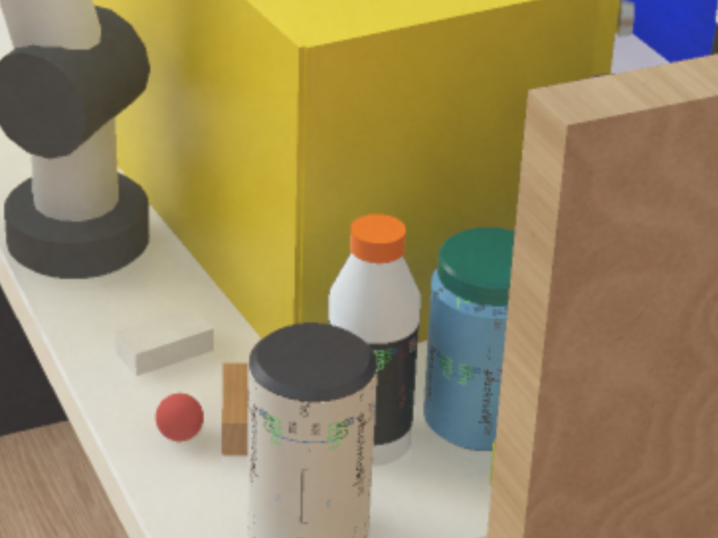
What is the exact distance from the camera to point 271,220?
1.100m

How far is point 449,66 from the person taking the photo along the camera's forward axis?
41.79 inches

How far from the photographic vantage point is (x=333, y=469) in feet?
3.097

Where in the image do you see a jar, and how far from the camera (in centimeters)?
[467, 337], 102.8 centimeters

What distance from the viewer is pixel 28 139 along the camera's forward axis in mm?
1165

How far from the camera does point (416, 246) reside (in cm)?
112.1

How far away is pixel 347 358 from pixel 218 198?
0.261 metres

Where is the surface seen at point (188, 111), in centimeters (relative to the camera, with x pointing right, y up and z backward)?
(-11.0, 10.1, -118.1)

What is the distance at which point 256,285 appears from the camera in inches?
45.20

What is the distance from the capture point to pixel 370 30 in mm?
1026

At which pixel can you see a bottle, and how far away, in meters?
(382, 321), 1.005 meters

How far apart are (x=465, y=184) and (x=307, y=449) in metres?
0.248

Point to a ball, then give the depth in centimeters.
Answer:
[179, 416], 105.5 centimeters

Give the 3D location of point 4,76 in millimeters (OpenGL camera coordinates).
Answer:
(-222, 121, -1147)

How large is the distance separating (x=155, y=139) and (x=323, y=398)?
0.386 metres

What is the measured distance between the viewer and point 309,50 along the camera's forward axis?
100.7cm

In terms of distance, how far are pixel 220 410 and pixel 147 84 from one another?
0.785 ft
